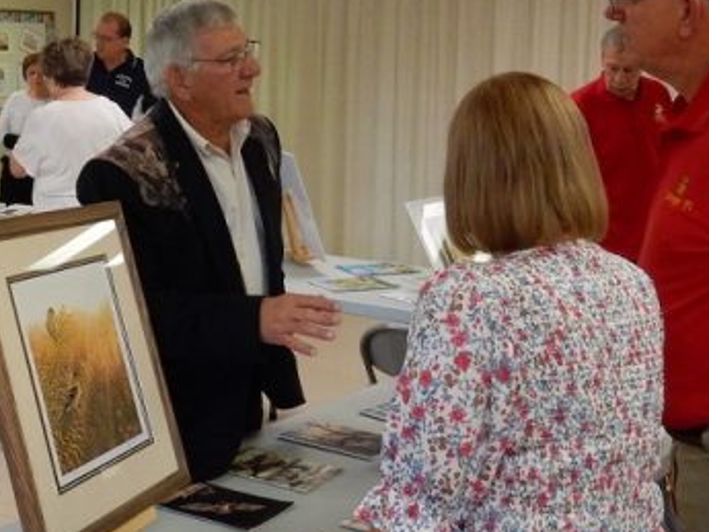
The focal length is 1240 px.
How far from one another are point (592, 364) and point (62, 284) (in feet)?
2.05

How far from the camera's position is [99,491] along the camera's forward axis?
1459 millimetres

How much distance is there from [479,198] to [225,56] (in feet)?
3.04

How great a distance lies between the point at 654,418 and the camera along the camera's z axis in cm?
134

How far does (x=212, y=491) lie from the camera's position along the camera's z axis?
185 centimetres

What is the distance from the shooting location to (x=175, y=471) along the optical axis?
164 centimetres

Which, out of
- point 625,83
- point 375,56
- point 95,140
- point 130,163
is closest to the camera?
point 130,163

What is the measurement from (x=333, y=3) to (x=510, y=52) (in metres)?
1.44

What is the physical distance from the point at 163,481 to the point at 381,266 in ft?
7.60

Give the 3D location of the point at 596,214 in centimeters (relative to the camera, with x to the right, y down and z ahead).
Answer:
(25, -5, 133)

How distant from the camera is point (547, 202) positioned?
1.29 m

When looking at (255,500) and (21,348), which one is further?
(255,500)

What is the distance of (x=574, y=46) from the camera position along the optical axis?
809 centimetres

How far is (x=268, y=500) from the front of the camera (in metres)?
1.82

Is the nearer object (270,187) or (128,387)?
(128,387)

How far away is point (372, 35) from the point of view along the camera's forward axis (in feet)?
29.2

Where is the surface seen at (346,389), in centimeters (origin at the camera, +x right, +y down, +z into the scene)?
(-4, 58, 583)

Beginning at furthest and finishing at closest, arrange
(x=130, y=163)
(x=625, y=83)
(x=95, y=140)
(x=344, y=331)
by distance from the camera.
1. (x=344, y=331)
2. (x=95, y=140)
3. (x=625, y=83)
4. (x=130, y=163)

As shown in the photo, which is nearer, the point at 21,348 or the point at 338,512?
the point at 21,348

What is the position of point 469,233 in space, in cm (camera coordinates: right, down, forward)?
(12, -3, 133)

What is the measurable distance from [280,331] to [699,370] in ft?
1.90

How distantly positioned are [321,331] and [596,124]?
1.26m

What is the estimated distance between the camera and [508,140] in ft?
4.27
